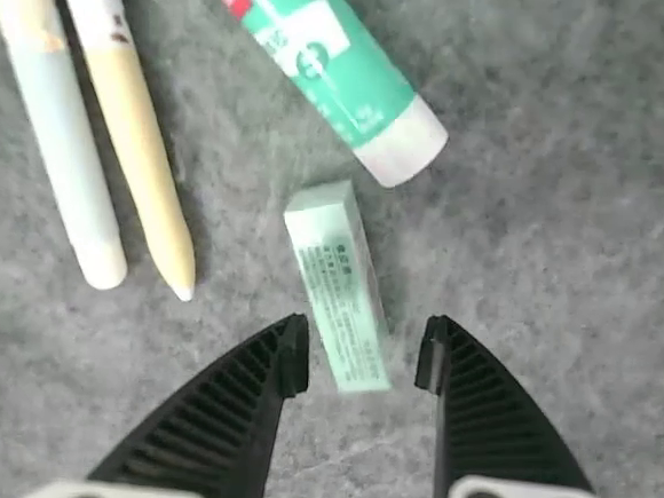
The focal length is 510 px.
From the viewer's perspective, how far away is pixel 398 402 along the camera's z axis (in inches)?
6.73

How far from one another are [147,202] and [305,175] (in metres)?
0.042

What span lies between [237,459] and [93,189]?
0.288 ft

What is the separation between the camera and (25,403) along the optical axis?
180 millimetres

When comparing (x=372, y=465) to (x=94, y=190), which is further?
(x=372, y=465)

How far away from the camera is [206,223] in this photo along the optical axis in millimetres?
147

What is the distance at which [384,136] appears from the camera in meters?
0.119

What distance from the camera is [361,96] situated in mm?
115

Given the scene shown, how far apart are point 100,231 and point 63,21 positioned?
53 millimetres

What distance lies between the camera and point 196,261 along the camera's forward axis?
0.500 ft

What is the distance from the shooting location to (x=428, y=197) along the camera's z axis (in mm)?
140

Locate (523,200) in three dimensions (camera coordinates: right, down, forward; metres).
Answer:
(0.052, -0.013, 0.138)

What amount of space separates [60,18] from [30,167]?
0.135 feet

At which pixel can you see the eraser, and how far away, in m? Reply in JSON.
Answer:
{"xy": [339, 283], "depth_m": 0.139}

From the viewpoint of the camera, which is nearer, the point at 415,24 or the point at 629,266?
the point at 415,24

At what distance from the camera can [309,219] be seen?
5.18 inches

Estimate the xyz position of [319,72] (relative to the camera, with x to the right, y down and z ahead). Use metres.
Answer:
(-0.003, -0.038, 0.113)

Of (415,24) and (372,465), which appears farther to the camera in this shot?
(372,465)
